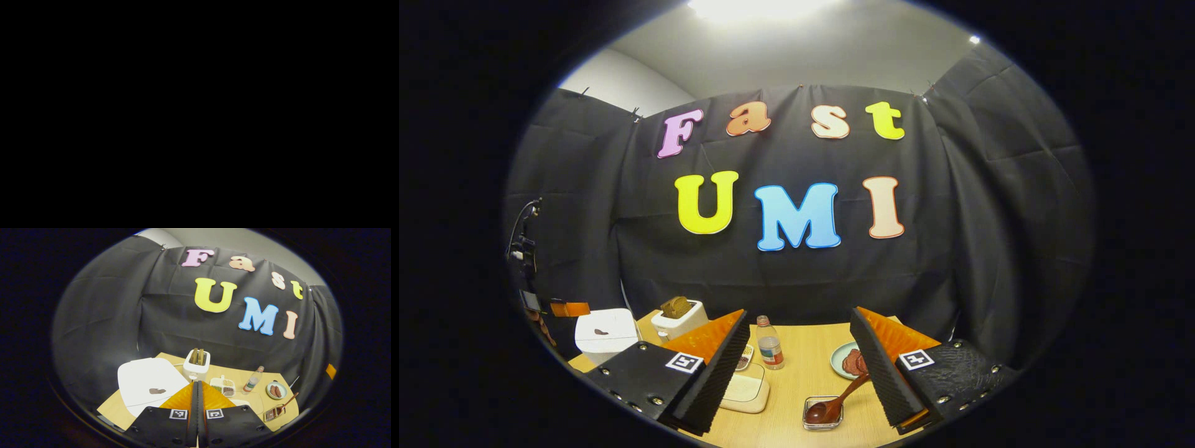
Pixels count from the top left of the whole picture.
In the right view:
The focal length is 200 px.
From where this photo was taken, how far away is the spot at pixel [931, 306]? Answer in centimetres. 71.9 centimetres
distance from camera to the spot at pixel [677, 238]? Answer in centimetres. 79.2 centimetres
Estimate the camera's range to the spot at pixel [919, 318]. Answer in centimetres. 73.0 centimetres
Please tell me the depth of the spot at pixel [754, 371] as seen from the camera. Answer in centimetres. 41.8 centimetres
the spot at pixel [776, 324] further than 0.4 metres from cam yep
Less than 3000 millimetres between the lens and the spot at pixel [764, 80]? yep
